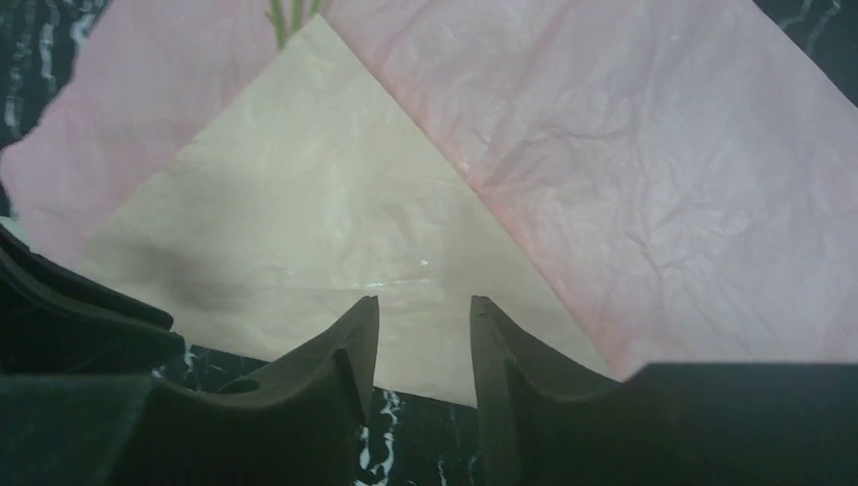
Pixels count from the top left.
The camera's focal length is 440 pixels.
If the hand keeps moving straight where it points, how far until the fingertips are level with the tan paper at pixel 311,210? Roughly is fine. -> 13 cm
Tell me if the tan paper at pixel 311,210 is further right than the fingers. Answer yes or no. -> no
